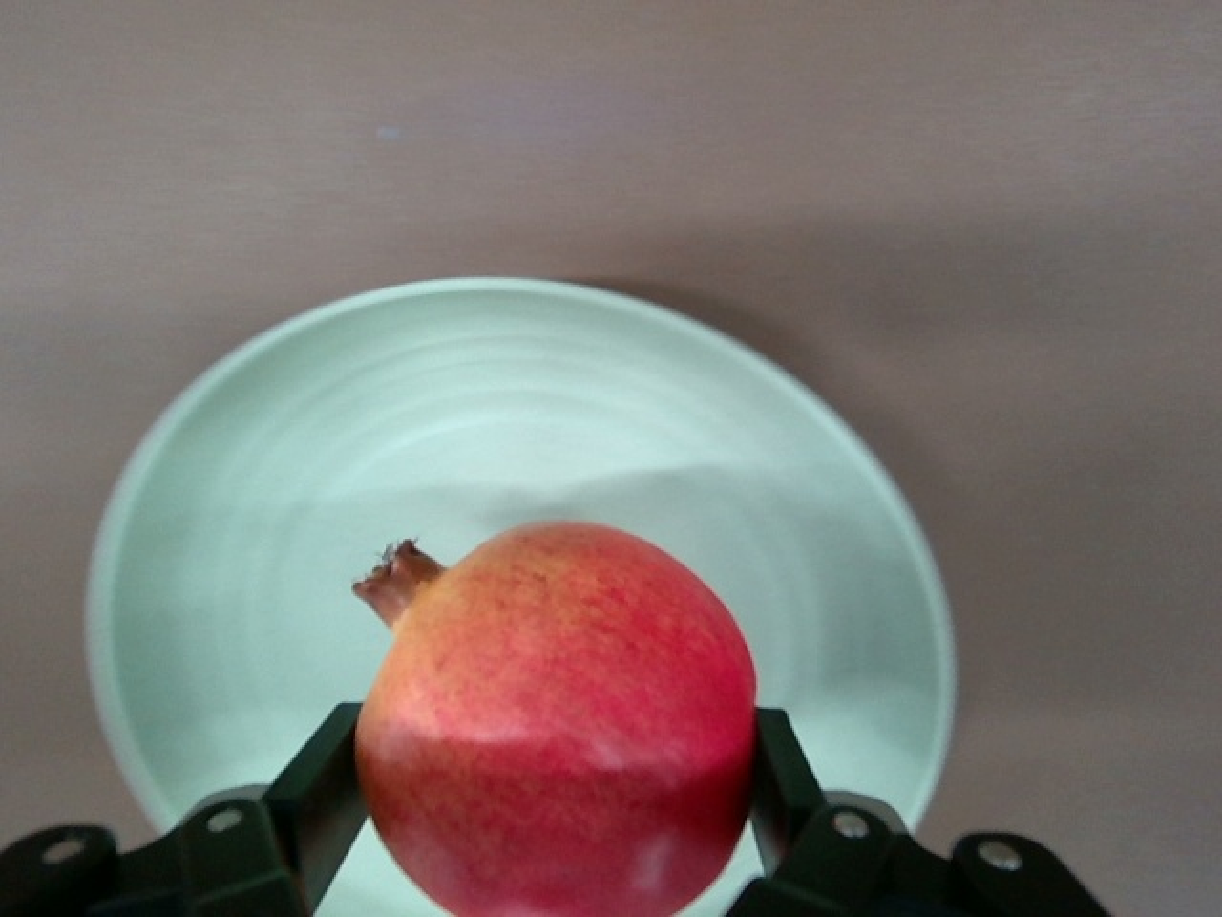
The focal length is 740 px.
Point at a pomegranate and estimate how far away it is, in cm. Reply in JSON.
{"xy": [558, 725], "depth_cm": 11.6}
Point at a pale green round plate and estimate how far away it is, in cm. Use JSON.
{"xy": [440, 411], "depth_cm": 19.5}
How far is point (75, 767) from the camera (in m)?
0.247
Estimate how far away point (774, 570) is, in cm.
20.5
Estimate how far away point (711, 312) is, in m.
0.189
